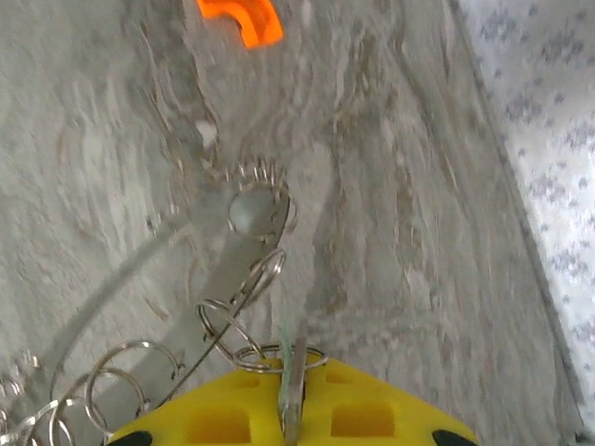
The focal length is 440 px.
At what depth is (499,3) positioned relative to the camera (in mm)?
577

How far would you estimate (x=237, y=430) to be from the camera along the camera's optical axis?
0.072 metres

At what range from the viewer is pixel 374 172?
47.6 centimetres

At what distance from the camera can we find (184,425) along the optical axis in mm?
67

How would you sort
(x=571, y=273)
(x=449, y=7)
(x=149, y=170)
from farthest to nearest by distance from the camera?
(x=571, y=273), (x=449, y=7), (x=149, y=170)

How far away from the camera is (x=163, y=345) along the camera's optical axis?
0.329 m

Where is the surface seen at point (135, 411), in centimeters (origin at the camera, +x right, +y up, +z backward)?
(-11.4, -13.3, -30.6)

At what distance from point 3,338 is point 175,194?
150 millimetres

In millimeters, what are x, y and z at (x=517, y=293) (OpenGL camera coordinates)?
(305, -98, -617)

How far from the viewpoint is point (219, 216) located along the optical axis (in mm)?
366

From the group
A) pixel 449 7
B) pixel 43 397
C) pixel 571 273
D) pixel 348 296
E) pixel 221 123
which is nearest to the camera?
pixel 43 397

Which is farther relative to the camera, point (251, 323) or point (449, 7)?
point (449, 7)

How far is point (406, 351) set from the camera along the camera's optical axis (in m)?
0.478

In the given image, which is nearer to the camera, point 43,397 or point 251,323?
point 43,397

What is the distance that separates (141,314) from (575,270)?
0.604m

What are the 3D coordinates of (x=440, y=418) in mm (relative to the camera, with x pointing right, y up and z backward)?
(22, -30, -68)

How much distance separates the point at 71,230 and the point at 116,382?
0.365ft

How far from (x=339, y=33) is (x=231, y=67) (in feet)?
0.478

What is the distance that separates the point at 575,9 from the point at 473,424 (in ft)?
1.670

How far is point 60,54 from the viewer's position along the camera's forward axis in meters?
0.305

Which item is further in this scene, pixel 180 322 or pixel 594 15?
pixel 594 15

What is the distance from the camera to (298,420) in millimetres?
67

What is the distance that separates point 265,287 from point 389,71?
0.295 meters
